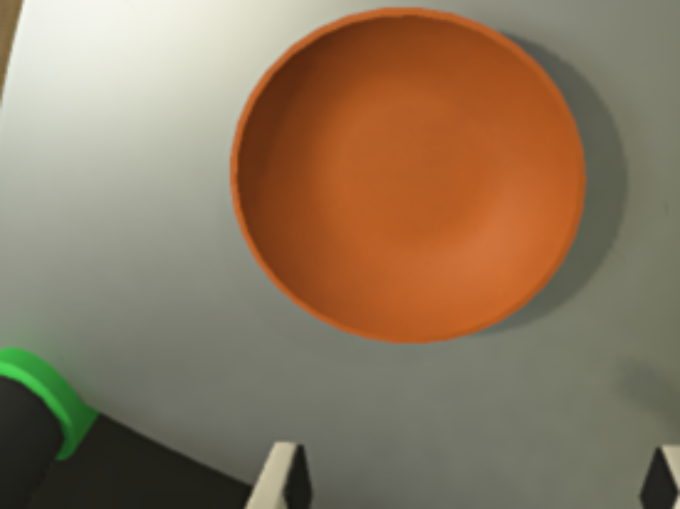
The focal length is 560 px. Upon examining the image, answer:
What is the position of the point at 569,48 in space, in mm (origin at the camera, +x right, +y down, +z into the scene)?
(92, -88, 207)

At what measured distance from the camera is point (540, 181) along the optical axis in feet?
0.719

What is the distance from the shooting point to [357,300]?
255mm

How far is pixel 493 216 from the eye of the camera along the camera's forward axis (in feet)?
0.787

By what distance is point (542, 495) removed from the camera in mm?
321

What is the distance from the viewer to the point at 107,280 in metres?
0.303

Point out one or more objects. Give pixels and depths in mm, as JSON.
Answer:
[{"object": "bowl", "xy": [406, 176], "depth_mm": 242}]

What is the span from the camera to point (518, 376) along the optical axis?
282mm

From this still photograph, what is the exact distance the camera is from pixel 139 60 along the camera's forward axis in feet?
0.800

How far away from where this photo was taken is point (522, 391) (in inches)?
11.26
